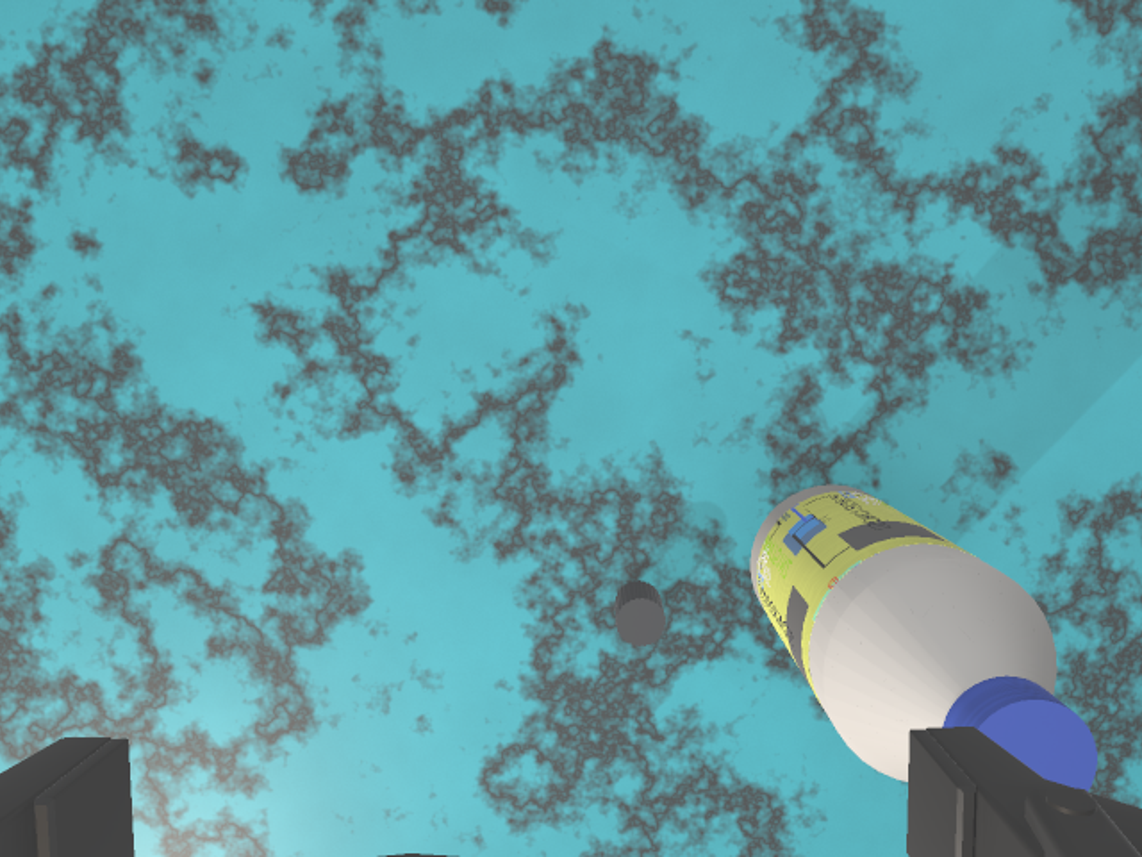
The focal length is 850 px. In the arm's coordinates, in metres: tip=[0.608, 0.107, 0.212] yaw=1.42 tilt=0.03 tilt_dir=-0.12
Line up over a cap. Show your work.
Cap: at (639, 613)
Spot straight below the gripper: (575, 477)
Gap right in the image ≈ 0.026 m
Gap up in the image ≈ -0.051 m
Image right, in the arm's axes = (cos(yaw), sin(yaw)) = (cos(1.42), sin(1.42)) = (0.150, 0.989)
Image up, in the arm's axes = (-sin(yaw), cos(yaw)) = (-0.989, 0.150)
Move = gap right * image right + gap up * image up = 0.026 * (0.150, 0.989) + (-0.051) * (-0.989, 0.150) = (0.054, 0.018) m
New position = tip + move = (0.608, 0.107) + (0.054, 0.018) = (0.662, 0.125) m
Distance to move = sqrt(0.054^2 + 0.018^2) = 0.057 m
Lined up before the move (within 0.02 m)? 0.057 >= 0.02, so no
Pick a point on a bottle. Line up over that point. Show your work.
Bottle: at (912, 634)
Spot straight below the gripper: (575, 477)
Gap right in the image ≈ 0.091 m
Gap up in the image ≈ -0.021 m
Image right, in the arm's axes = (cos(yaw), sin(yaw)) = (cos(1.42), sin(1.42)) = (0.150, 0.989)
Image up, in the arm's axes = (-sin(yaw), cos(yaw)) = (-0.989, 0.150)
Move = gap right * image right + gap up * image up = 0.091 * (0.150, 0.989) + (-0.021) * (-0.989, 0.150) = (0.034, 0.087) m
New position = tip + move = (0.608, 0.107) + (0.034, 0.087) = (0.642, 0.194) m
Distance to move = sqrt(0.034^2 + 0.087^2) = 0.093 m
Lined up before the move (within 0.02 m)? 0.093 >= 0.02, so no
